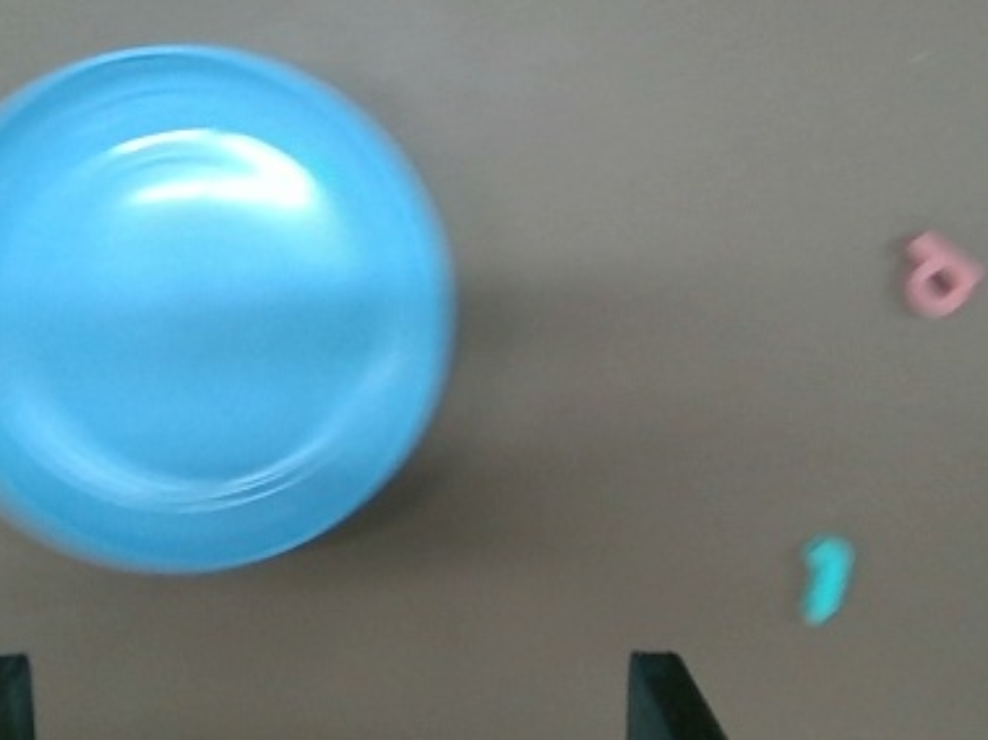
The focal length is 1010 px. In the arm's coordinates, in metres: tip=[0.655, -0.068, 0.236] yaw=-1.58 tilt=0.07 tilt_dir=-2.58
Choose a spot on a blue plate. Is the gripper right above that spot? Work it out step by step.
Blue plate: at (175, 274)
Spot straight below the gripper: (349, 365)
Offset right in the image: about -0.066 m
Offset up in the image: about 0.037 m
Image right, in the arm's axes = (cos(yaw), sin(yaw)) = (cos(-1.58), sin(-1.58)) = (-0.009, -1.000)
Image up, in the arm's axes = (-sin(yaw), cos(yaw)) = (1.000, -0.009)
Move = offset right * image right + offset up * image up = -0.066 * (-0.009, -1.000) + 0.037 * (1.000, -0.009) = (0.038, 0.066) m
New position = tip + move = (0.655, -0.068) + (0.038, 0.066) = (0.693, -0.002) m
Distance to move = sqrt(0.038^2 + 0.066^2) = 0.076 m
Lined up (within 0.02 m)? 0.076 >= 0.02, so no
